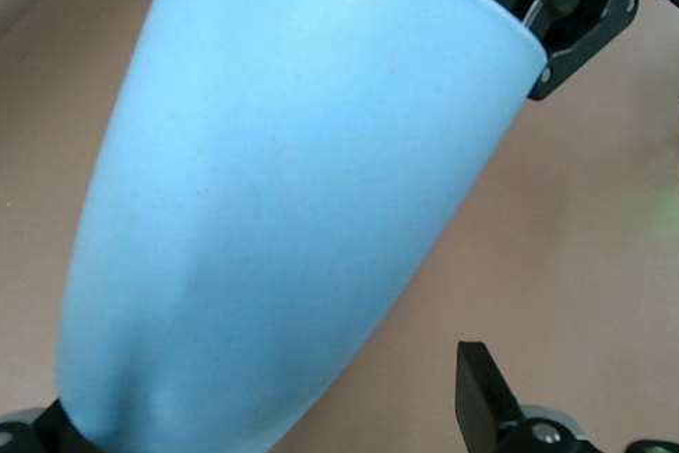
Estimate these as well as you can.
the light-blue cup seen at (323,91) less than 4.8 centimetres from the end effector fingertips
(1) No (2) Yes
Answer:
1
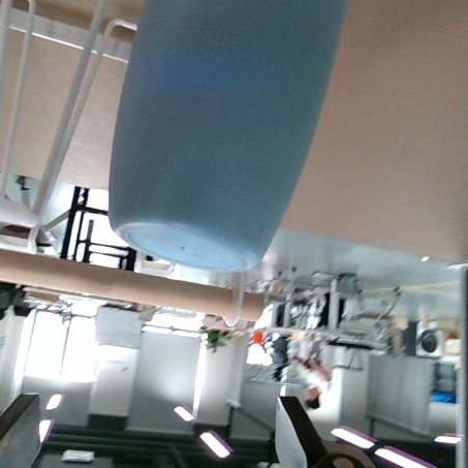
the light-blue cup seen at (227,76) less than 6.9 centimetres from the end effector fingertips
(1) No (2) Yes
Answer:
1
